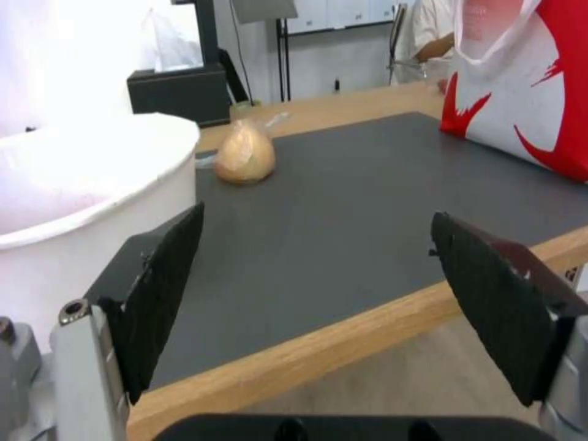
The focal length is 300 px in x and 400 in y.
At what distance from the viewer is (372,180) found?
0.41 meters

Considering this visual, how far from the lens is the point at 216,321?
240 mm

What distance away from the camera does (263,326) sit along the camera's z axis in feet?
0.77

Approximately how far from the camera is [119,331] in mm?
77

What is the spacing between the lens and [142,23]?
2.248ft

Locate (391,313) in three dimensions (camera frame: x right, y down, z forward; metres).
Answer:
(0.079, 0.055, 0.238)

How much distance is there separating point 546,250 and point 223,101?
60.2 cm

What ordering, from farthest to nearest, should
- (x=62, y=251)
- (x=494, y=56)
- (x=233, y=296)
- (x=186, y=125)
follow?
1. (x=494, y=56)
2. (x=186, y=125)
3. (x=233, y=296)
4. (x=62, y=251)

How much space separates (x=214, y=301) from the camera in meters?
0.26

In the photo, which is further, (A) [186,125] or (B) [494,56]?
(B) [494,56]

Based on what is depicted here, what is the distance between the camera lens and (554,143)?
369 millimetres

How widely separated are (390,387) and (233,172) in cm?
90.7

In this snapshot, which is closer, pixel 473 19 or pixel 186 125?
pixel 186 125

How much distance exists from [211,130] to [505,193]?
0.55m

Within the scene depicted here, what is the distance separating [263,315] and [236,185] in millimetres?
217

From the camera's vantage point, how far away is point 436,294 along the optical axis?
0.25m

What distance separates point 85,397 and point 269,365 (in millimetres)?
161

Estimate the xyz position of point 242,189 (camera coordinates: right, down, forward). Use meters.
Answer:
(-0.070, -0.034, 0.417)

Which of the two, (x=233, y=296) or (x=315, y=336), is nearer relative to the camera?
(x=315, y=336)

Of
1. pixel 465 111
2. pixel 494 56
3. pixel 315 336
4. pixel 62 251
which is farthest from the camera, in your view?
pixel 465 111

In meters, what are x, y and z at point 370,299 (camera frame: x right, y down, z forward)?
(0.065, 0.048, 0.249)

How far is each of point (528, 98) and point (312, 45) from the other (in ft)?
10.21

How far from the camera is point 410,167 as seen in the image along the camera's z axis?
1.440ft
